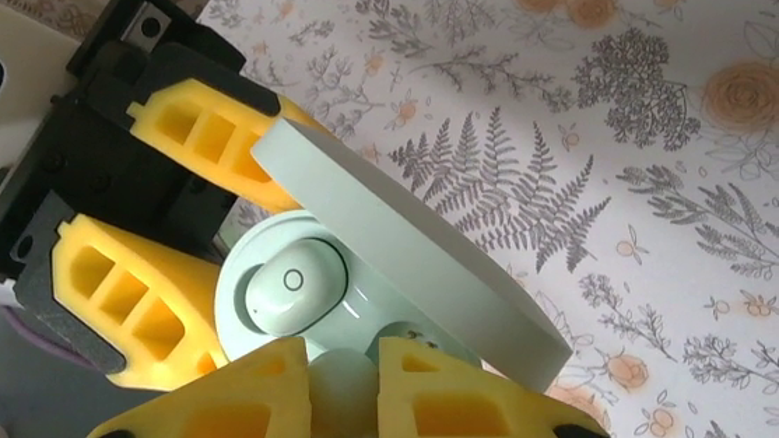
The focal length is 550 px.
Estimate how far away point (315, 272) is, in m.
0.103
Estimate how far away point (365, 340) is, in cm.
10.4
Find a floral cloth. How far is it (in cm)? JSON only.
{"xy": [525, 11], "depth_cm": 38.7}
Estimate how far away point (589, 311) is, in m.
0.310
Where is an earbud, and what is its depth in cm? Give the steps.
Pixel: (298, 284)
Opposite edges: (253, 320), (339, 255)
Span in pixels = √((339 − 253)² + (320 − 255)²) = 108 px
Physical span ≈ 2.2 cm
Distance from the camera = focal length × physical span ÷ span in pixels = 550 × 2.2 ÷ 108 = 11.2 cm
